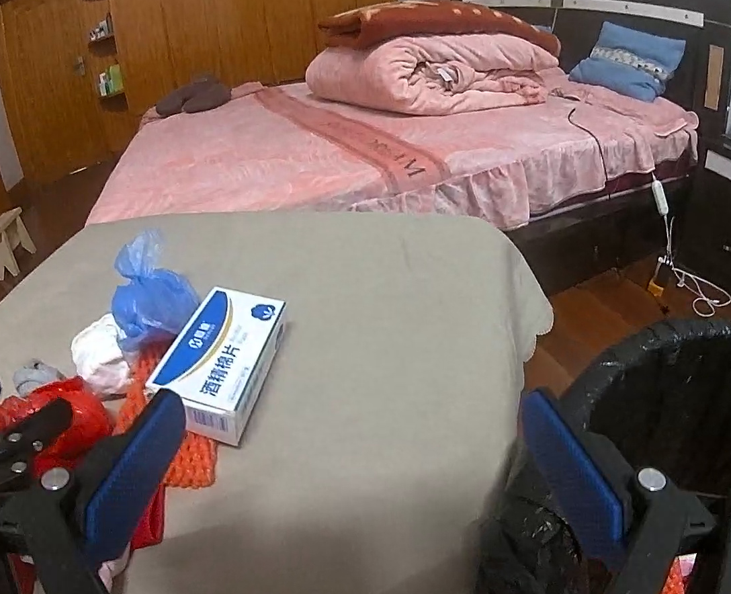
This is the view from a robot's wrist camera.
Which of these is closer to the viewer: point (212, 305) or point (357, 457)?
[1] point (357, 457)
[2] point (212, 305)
[1] point (357, 457)
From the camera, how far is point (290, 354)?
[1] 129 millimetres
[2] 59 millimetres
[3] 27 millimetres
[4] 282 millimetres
[4] 282 millimetres
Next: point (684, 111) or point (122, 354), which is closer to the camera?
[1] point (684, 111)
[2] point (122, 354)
[2] point (122, 354)
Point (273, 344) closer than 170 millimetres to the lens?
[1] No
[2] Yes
[1] No
